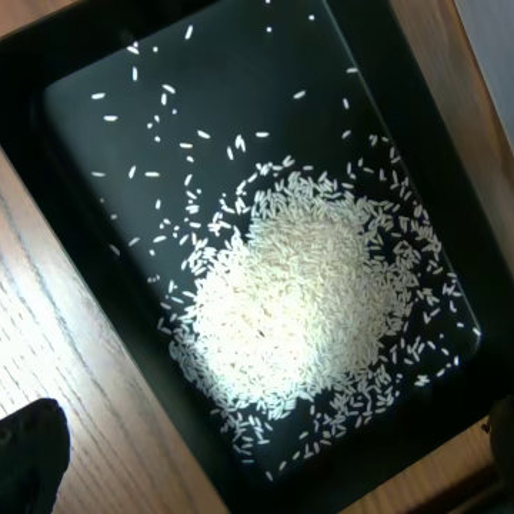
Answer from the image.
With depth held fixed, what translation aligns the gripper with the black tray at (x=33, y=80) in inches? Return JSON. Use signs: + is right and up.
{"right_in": -4.5, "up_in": 2.0}
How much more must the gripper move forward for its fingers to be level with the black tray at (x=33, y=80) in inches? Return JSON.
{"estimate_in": 6.3}
